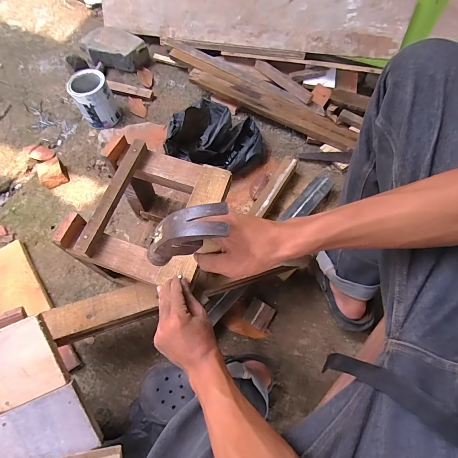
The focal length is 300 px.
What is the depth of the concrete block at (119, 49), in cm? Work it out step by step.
Edge pixels: (79, 42), (150, 58)
Physical size ≈ 24.6 cm
Size in the image = √((150 - 79)² + (58 - 42)²) = 73 px
Distance = focal length × physical size / size in the image = 300 × 24.6 / 73 = 101.1 cm
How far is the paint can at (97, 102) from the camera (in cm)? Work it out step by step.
Edge pixels: (79, 71), (106, 129)
Physical size ≈ 19.1 cm
Size in the image = √((106 - 79)² + (129 - 71)²) = 64 px
Distance = focal length × physical size / size in the image = 300 × 19.1 / 64 = 89.5 cm
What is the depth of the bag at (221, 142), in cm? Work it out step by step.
Edge pixels: (169, 122), (267, 152)
Physical size ≈ 29.0 cm
Size in the image = √((267 - 169)² + (152 - 122)²) = 102 px
Distance = focal length × physical size / size in the image = 300 × 29.0 / 102 = 85.3 cm
